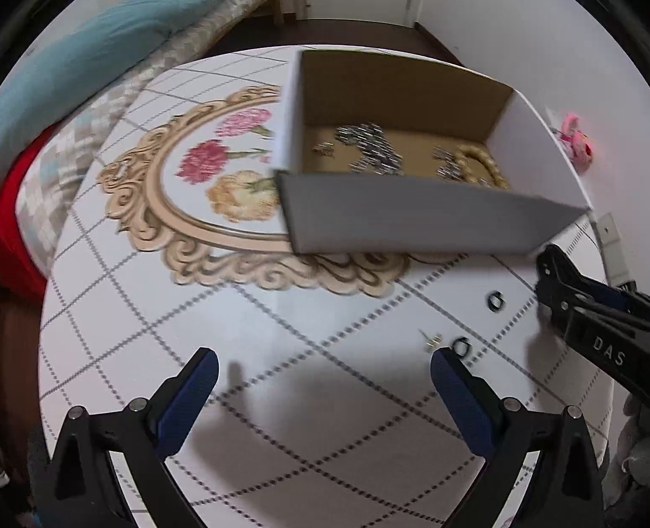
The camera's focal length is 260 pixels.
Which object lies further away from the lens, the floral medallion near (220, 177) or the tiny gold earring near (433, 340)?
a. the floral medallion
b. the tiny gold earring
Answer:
a.
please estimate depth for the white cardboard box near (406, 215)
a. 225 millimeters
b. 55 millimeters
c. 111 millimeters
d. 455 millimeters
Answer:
c.
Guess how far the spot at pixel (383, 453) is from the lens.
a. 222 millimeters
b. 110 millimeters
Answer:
b.
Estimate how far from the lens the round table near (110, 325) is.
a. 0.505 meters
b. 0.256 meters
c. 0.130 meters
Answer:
c.
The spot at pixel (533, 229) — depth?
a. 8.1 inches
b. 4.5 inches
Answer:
b.
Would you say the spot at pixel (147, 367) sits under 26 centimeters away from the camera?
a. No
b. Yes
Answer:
b.
